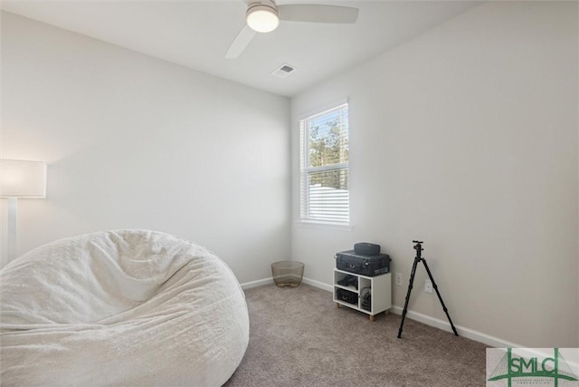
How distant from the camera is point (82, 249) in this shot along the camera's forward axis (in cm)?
182

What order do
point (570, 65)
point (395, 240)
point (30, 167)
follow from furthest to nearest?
point (395, 240) > point (30, 167) > point (570, 65)

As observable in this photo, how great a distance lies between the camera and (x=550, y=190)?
1.91 m

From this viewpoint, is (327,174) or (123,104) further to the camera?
(327,174)

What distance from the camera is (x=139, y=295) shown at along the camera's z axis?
182 cm

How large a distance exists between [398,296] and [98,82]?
11.9 ft

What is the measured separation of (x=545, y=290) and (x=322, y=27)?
8.81ft

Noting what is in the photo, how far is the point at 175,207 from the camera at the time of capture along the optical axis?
3152mm

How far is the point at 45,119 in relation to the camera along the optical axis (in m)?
2.46

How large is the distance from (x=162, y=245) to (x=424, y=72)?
2.75m

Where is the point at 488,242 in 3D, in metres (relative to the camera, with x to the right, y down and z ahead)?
(1.57, 0.38, 2.18)

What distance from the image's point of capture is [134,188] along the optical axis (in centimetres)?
289

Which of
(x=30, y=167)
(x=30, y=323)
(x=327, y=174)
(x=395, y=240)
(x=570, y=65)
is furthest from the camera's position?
(x=327, y=174)

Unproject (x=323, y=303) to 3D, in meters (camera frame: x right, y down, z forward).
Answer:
(0.38, 1.21, 3.09)

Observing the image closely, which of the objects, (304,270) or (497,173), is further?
(304,270)

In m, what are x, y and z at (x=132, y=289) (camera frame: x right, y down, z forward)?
(-1.02, 0.62, 1.81)

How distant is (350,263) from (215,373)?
1646mm

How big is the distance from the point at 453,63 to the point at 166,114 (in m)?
2.89

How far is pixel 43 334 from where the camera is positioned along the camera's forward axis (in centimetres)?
134

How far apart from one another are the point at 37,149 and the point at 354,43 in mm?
3076

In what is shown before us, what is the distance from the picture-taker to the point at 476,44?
2.27 metres

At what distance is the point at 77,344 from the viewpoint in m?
1.32

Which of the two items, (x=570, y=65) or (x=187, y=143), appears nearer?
(x=570, y=65)
